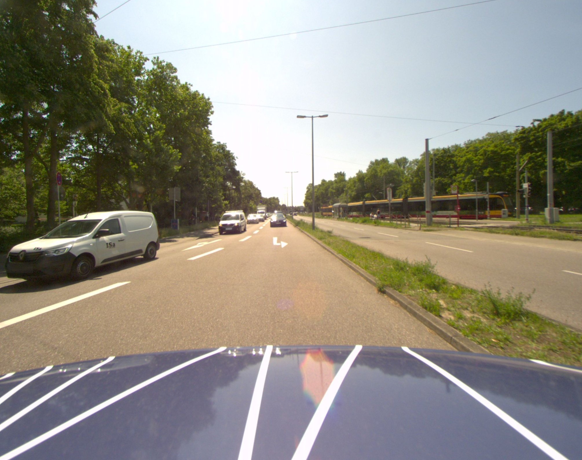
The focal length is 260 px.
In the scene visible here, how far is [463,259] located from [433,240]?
614 cm

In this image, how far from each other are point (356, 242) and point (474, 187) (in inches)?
2101

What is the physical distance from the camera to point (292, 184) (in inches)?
1834

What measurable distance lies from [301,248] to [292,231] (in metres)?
10.0

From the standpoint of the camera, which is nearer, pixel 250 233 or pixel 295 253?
pixel 295 253

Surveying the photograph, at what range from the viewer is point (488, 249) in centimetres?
1161

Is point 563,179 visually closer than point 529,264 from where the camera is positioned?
No

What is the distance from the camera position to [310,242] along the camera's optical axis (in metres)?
14.3

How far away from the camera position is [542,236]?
14189mm

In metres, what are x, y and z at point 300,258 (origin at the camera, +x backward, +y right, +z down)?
(-9.48, 0.29, 0.99)

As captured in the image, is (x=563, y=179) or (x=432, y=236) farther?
(x=563, y=179)

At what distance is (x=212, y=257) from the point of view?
10324 mm

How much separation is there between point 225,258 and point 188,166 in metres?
26.4

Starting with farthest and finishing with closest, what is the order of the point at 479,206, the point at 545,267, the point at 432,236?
the point at 479,206
the point at 432,236
the point at 545,267

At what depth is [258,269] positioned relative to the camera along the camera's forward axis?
770 centimetres

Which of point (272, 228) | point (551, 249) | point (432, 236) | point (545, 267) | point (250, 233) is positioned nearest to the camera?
point (545, 267)

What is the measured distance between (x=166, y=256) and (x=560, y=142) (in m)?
57.4

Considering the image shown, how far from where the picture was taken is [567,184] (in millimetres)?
41469

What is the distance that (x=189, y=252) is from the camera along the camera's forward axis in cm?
1185

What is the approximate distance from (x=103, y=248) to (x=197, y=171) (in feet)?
72.5

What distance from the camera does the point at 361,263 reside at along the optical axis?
26.7 ft

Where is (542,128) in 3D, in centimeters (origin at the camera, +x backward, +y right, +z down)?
(-4411, 3921, -1616)

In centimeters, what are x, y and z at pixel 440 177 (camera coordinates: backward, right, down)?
(-6285, 3380, -1223)
